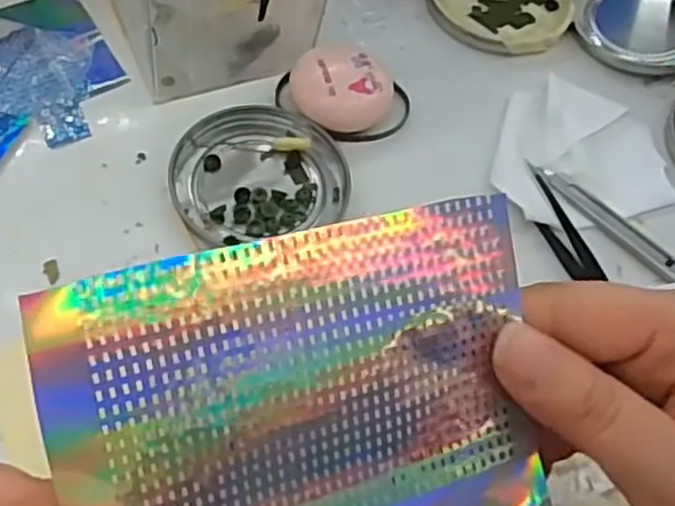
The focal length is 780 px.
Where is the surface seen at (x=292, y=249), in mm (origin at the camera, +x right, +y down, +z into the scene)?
(-11, -1, 186)

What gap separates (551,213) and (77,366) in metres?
0.252

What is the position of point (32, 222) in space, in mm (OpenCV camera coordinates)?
(-132, -13, 326)

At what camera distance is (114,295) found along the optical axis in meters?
0.171

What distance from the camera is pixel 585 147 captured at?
0.388m

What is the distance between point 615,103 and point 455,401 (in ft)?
0.810

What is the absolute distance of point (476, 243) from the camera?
0.205 metres

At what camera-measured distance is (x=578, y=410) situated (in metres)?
0.206

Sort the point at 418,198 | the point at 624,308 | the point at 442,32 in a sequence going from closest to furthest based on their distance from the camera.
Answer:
the point at 624,308
the point at 418,198
the point at 442,32

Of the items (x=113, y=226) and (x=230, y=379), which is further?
(x=113, y=226)

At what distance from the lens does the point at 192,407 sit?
181mm

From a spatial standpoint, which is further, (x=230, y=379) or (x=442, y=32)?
(x=442, y=32)

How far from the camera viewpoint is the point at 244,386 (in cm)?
18.5

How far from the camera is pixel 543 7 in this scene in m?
0.439

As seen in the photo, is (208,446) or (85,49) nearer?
(208,446)

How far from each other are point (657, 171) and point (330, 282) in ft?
0.852

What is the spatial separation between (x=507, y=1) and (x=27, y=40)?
10.35 inches

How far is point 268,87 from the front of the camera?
37.7 centimetres

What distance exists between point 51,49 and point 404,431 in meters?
0.270

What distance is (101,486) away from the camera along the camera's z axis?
17.5 cm

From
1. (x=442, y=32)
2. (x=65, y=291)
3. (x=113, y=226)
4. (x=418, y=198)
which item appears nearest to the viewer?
(x=65, y=291)

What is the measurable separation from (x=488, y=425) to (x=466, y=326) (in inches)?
1.25

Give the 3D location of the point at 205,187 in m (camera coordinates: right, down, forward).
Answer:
(-0.060, -0.030, 0.349)
